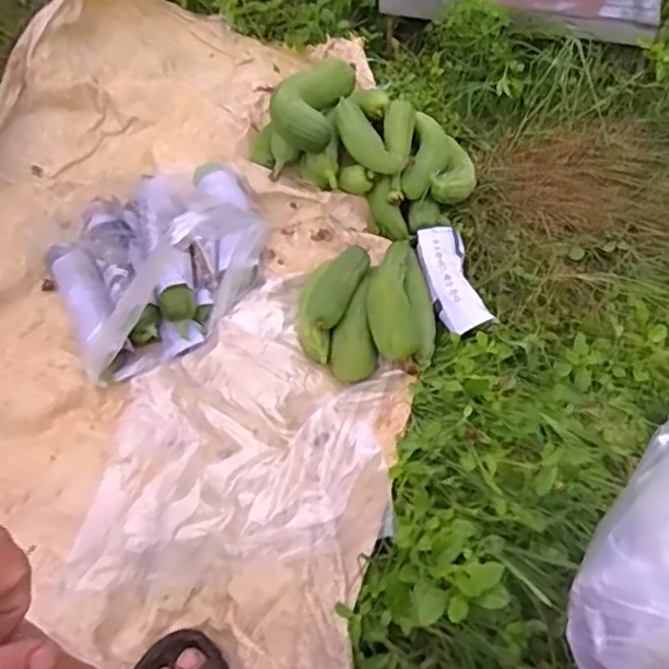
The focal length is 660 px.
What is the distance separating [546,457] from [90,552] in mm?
526

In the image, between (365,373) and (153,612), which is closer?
(153,612)

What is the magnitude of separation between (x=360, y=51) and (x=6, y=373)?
747 mm

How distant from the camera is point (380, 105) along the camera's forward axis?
101.0 centimetres

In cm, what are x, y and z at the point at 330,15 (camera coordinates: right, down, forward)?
(-0.8, -61.4, 121.7)

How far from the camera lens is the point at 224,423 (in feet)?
2.879

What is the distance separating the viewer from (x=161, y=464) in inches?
35.29

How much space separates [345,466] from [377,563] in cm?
11.9

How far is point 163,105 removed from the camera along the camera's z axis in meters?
1.179

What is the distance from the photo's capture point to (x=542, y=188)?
104.0 centimetres

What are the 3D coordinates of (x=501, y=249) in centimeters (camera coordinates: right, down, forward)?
(25.4, -12.9, 96.4)

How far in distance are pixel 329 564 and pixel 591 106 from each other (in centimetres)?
85.8

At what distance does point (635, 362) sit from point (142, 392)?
0.659 metres

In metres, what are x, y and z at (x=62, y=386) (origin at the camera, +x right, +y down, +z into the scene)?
(-0.353, 0.062, 0.962)

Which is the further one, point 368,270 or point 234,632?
point 368,270

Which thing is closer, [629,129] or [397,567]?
[397,567]

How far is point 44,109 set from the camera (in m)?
1.166

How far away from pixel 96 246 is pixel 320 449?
43.8 cm

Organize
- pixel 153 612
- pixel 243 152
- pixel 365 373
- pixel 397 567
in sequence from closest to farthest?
pixel 397 567
pixel 153 612
pixel 365 373
pixel 243 152

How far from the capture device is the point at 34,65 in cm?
115.3

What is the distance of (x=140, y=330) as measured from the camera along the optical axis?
37.84 inches

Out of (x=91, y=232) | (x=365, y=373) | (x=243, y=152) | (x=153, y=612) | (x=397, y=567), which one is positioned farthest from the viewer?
(x=243, y=152)

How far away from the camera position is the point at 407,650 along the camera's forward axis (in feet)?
2.330
